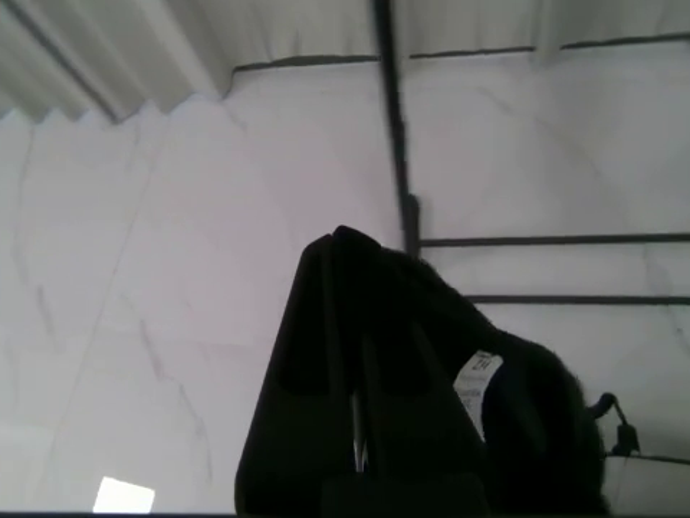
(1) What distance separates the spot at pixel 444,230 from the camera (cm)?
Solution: 116.9cm
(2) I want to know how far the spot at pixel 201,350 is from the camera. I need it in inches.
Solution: 44.7in
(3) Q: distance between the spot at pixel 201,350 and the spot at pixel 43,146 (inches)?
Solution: 40.1in
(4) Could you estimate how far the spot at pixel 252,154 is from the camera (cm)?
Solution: 137.2cm
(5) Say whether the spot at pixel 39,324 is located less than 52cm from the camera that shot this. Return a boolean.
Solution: false
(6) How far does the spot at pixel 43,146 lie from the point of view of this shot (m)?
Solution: 1.531m
